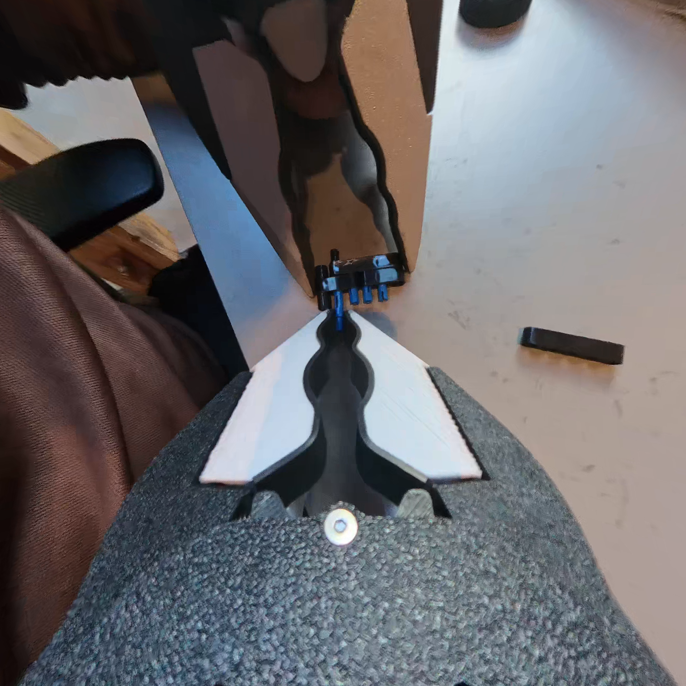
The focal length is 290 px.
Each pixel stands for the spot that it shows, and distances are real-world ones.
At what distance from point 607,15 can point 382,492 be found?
0.932 ft

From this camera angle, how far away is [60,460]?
12.3cm

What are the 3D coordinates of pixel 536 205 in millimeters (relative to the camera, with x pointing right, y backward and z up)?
(101, -150, 72)

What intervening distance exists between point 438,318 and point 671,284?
10.4 cm

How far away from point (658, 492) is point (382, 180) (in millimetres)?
171

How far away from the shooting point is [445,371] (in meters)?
0.141

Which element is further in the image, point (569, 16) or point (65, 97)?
point (65, 97)

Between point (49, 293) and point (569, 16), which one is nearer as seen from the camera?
point (49, 293)

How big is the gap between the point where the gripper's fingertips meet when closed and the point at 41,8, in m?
0.260

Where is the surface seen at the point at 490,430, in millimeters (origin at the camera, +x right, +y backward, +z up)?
(38, -75, -23)

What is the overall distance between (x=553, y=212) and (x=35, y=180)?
1.279 feet

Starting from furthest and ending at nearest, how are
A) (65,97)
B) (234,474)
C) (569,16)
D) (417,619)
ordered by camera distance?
1. (65,97)
2. (569,16)
3. (234,474)
4. (417,619)

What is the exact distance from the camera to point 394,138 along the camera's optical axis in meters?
0.114

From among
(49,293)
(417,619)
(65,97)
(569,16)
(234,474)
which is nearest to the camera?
(417,619)

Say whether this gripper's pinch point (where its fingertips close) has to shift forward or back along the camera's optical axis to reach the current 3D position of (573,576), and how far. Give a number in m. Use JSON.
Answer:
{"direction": "back", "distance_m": 0.104}

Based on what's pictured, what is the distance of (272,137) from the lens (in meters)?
0.115

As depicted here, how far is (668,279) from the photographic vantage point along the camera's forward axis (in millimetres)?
132

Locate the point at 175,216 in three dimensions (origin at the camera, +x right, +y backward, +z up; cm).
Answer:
(-63.0, -108.1, 47.4)

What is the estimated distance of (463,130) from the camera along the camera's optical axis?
16.7cm

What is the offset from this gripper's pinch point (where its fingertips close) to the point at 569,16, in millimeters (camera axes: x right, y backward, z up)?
(135, -18, 179)

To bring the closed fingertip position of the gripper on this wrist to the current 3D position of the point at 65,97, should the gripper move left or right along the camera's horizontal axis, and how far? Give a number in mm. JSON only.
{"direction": "left", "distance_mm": 1274}

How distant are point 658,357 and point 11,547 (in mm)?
268

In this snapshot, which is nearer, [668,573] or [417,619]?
[417,619]

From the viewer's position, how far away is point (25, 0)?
0.168 m

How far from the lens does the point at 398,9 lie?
9.6 cm

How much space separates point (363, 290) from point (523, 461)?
0.345 ft

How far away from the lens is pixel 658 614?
0.108 m
